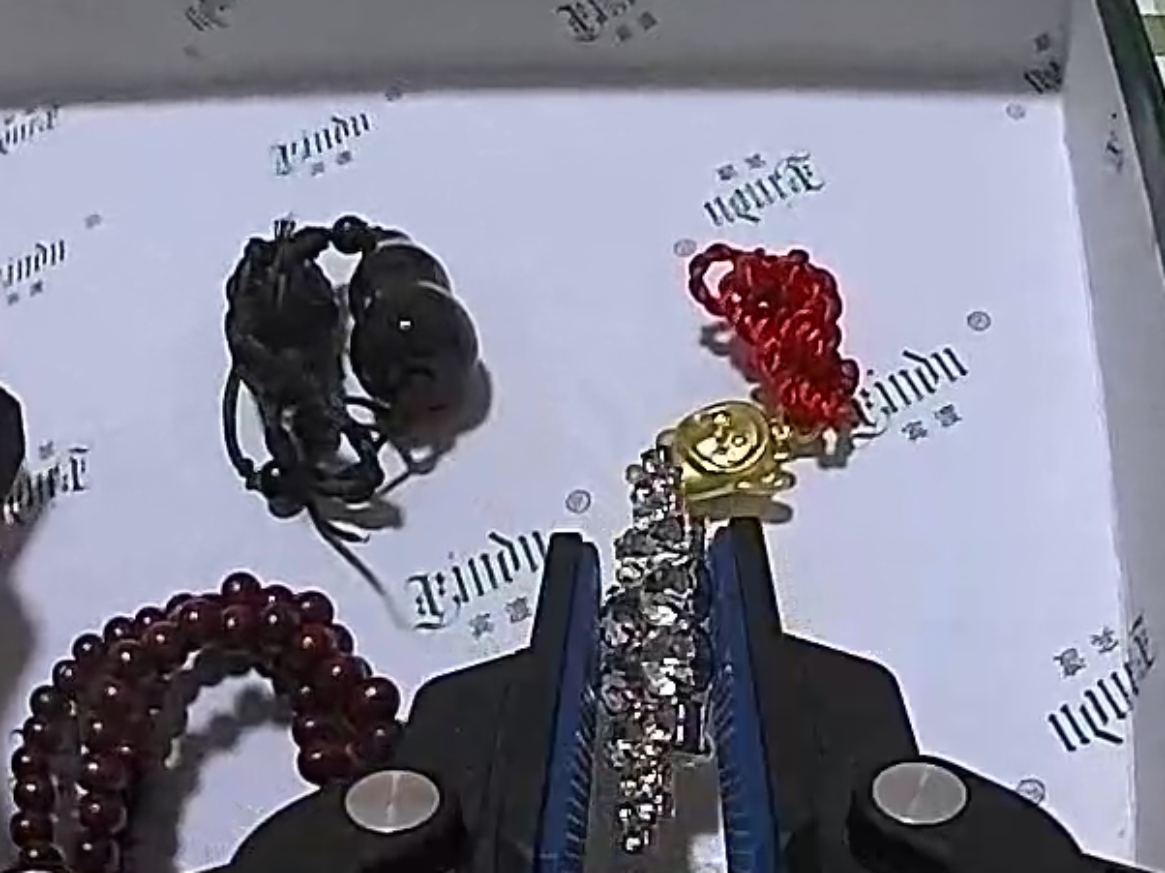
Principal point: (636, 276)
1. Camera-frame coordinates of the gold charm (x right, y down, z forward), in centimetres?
(0.9, 2.3, 14.5)
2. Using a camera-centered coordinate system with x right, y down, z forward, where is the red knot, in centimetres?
(1.6, 0.8, 14.9)
